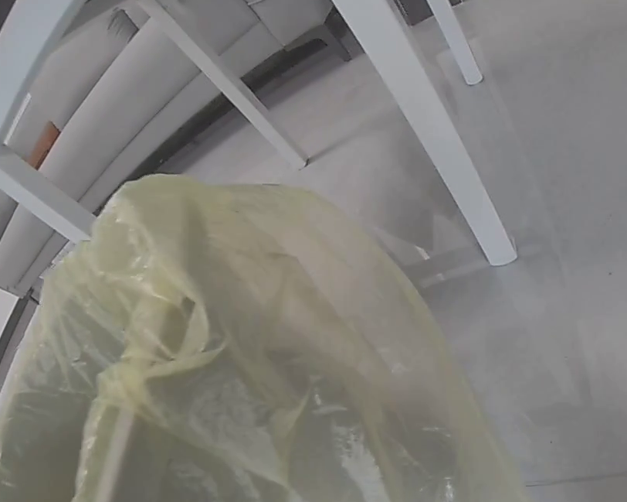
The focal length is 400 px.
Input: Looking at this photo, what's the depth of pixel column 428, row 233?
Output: About 42.5 centimetres.
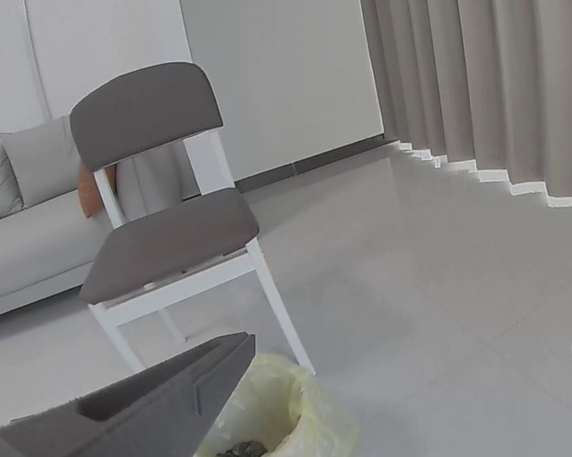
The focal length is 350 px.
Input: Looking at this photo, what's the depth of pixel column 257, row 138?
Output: About 221.7 centimetres.
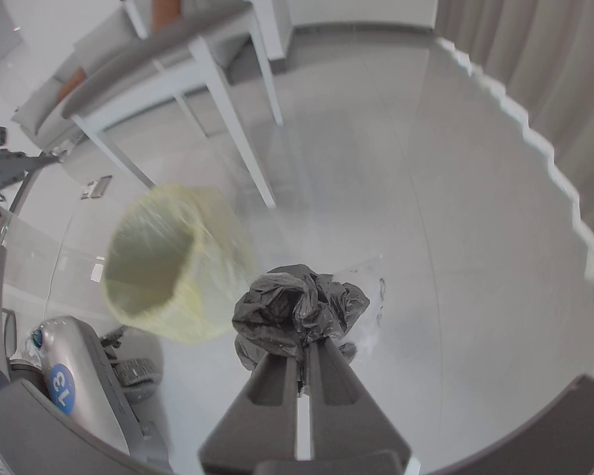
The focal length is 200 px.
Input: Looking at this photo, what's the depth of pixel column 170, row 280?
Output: About 40.2 centimetres.
